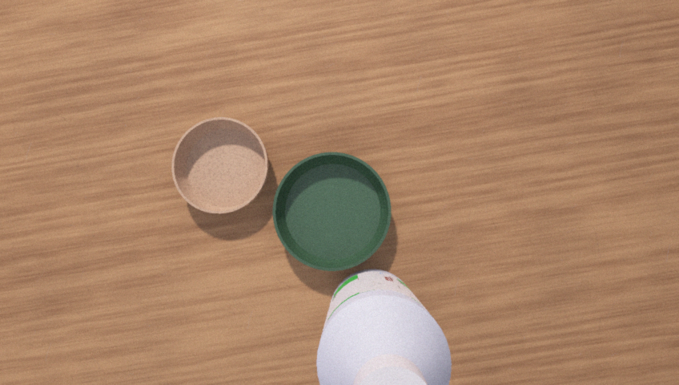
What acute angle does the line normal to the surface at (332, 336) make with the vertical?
56 degrees.
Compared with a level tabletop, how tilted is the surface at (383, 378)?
0 degrees.
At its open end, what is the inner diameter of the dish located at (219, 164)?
7 centimetres.
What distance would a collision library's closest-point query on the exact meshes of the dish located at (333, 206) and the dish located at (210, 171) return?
1 centimetre.
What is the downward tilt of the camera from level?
85 degrees.
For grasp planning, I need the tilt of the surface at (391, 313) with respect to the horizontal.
56 degrees.
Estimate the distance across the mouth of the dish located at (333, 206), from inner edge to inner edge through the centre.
8 centimetres.
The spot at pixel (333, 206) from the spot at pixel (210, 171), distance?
10 centimetres.
